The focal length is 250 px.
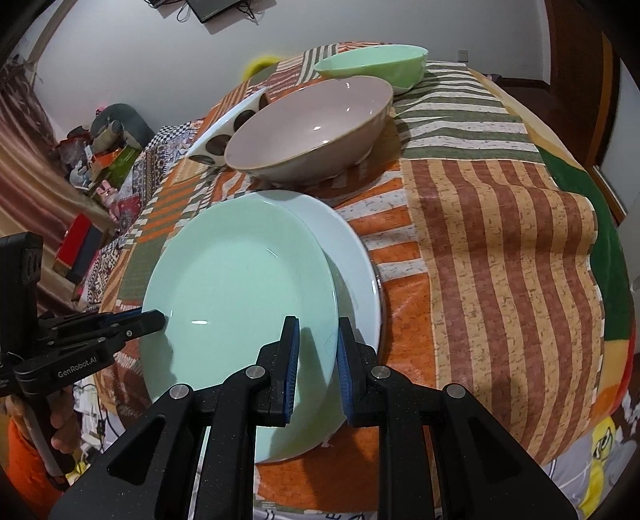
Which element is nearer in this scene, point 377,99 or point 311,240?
point 311,240

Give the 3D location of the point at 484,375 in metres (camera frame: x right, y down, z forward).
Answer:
(0.093, 0.060, 0.101)

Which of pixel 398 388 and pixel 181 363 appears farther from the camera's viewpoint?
pixel 181 363

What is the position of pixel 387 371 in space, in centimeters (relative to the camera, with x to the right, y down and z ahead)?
(2.5, 3.5, 7.5)

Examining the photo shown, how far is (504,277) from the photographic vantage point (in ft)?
0.401

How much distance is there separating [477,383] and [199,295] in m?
0.188

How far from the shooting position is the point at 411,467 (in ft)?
0.128

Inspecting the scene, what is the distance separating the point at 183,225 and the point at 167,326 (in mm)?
158

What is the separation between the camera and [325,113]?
215 millimetres

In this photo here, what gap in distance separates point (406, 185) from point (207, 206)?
7.88 inches

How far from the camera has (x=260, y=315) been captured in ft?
0.462

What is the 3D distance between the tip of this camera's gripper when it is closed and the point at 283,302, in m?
0.026

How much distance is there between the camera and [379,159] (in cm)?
17.9

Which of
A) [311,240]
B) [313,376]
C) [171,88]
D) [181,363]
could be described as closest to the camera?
[313,376]

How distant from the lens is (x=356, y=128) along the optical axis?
133mm

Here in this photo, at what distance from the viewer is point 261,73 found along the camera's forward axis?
1.993ft

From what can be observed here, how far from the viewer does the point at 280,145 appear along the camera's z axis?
9.26 inches

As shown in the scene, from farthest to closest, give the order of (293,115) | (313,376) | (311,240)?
(293,115), (311,240), (313,376)

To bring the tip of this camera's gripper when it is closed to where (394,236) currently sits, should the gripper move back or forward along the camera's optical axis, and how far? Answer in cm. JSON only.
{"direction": "forward", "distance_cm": 2.0}

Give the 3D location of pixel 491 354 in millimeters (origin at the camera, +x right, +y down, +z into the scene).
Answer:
(99, 49, 105)

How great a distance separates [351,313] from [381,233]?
0.056 meters

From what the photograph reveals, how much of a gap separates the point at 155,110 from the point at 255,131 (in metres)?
1.696

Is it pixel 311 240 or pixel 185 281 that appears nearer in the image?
pixel 311 240

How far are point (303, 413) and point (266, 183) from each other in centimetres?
19.1

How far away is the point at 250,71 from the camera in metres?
1.112

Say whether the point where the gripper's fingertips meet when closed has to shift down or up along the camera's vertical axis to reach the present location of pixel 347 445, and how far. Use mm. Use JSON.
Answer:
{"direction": "down", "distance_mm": 66}

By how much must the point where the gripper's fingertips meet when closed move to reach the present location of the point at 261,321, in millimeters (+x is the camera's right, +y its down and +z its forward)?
(-31, -4, 10)
